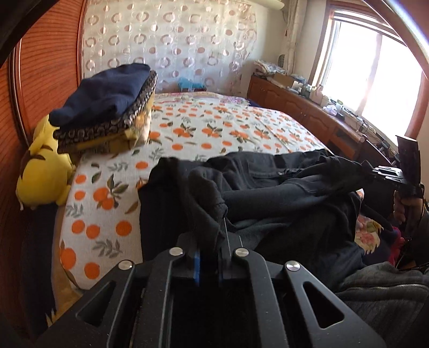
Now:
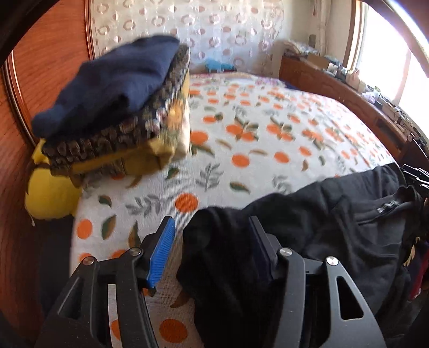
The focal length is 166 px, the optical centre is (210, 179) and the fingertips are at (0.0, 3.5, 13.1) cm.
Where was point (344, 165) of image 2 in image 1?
[261, 152]
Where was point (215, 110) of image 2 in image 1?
[168, 119]
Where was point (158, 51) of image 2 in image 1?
[134, 78]
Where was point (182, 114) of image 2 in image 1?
[145, 119]
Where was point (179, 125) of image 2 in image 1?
[142, 125]
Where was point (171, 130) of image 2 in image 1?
[137, 127]
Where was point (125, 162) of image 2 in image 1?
[110, 143]
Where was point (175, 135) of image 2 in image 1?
[139, 130]
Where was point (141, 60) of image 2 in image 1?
[123, 84]
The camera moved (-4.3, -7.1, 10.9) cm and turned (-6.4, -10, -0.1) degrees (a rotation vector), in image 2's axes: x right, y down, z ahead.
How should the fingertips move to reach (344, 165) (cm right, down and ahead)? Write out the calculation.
Same point in image 1: (261, 152)
Lens distortion: too large to triangulate
Depth by eye ≈ 19.7 cm
Right of the camera ≈ 21.1 cm
Down from the camera ≈ -2.3 cm
Offset = (right, down, depth) − fingertips = (21.1, -2.3, 19.7) − (0.0, 3.5, 13.1) = (21.1, -5.8, 6.6) cm
Between the fingers? no
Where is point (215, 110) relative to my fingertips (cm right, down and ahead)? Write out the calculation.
Same point in image 1: (168, 119)
Lens distortion: too large to triangulate
Depth by eye ≈ 25.7 cm
Right of the camera ≈ 0.8 cm
Down from the camera ≈ -11.5 cm
Offset = (right, down, depth) − fingertips = (0.8, -11.5, 25.7) − (0.0, 3.5, 13.1) = (0.8, -15.0, 12.6) cm
Between the fingers? no
